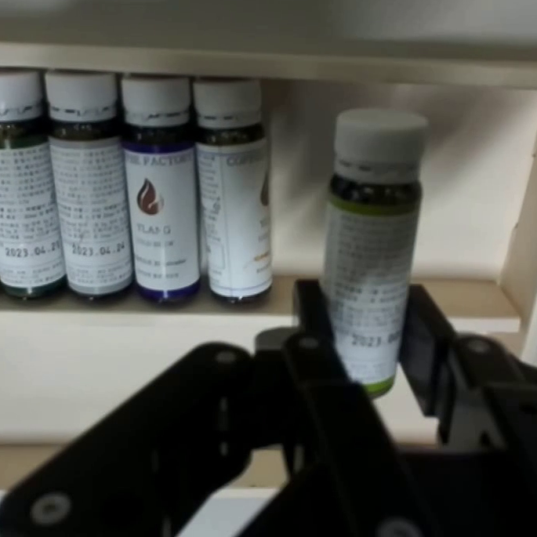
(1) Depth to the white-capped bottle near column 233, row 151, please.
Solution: Its depth is about 18.4cm.
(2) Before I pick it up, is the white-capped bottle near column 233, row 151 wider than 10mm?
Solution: yes
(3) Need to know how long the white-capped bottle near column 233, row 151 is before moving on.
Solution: Around 7.8cm, longest side.
